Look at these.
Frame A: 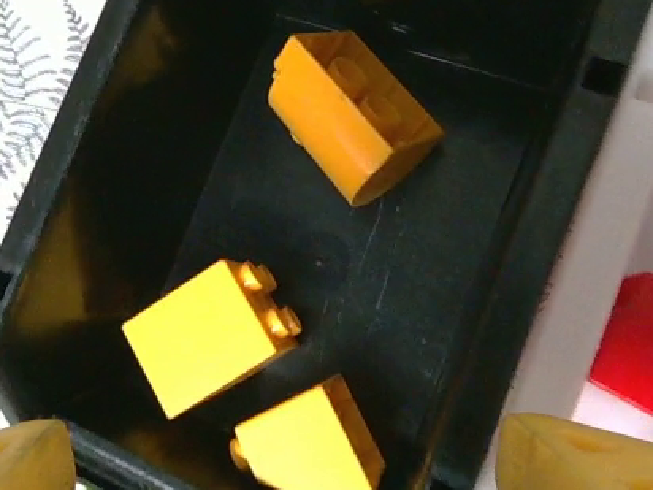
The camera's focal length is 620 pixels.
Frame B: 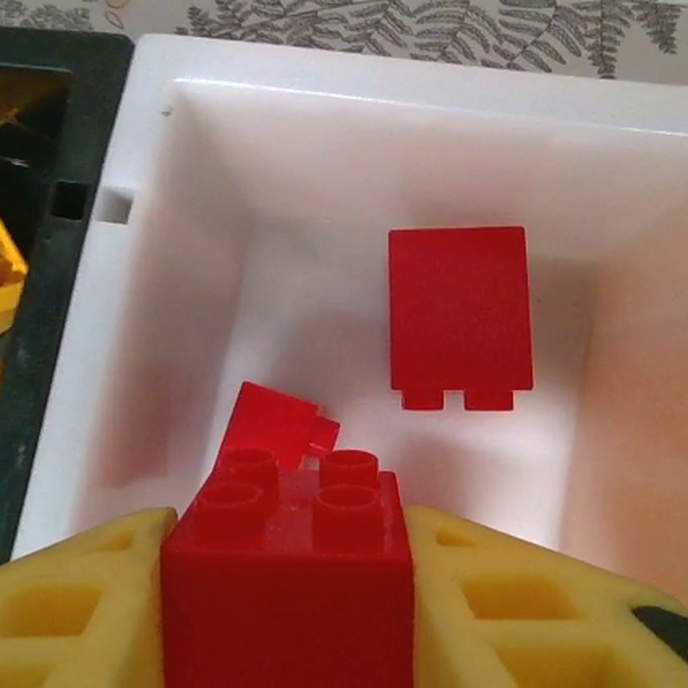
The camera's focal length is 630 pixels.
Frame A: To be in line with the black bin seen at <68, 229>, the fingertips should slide 2.2 inches to the left.
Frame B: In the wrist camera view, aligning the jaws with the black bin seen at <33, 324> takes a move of 1.8 inches to the left and 0.7 inches up.
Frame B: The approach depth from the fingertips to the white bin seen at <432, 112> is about 1.7 inches.
